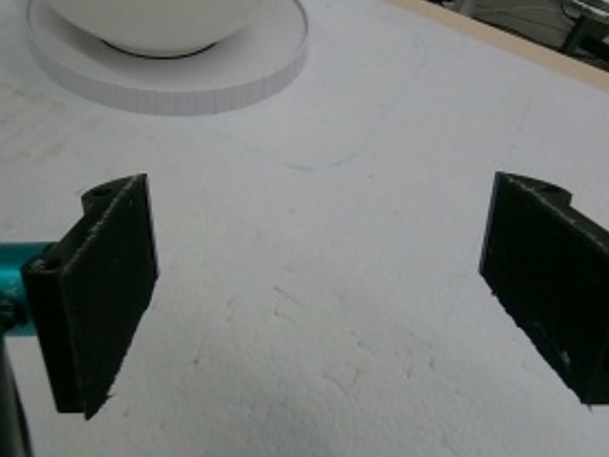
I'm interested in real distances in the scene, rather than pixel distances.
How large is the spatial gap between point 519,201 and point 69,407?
0.304ft

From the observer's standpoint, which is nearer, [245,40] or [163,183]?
[163,183]

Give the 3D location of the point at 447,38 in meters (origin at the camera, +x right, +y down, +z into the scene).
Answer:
(0.102, -0.136, 0.346)

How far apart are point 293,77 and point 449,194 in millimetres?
114

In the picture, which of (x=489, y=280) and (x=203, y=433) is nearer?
(x=489, y=280)

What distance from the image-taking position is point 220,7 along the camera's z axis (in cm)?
22.2

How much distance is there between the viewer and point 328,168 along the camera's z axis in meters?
0.24

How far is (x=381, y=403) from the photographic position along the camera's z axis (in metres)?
0.17

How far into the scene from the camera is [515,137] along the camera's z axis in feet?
0.92

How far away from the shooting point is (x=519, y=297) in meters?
0.10

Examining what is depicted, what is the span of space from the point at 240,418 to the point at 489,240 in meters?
0.10

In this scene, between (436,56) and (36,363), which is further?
(436,56)

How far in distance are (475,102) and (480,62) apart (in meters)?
0.05

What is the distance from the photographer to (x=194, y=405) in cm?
15.7

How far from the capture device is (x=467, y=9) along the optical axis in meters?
1.65

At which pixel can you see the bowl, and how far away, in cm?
(154, 1), 20.6 cm

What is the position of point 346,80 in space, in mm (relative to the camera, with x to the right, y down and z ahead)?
(25, -90, 292)

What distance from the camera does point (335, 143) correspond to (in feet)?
0.83
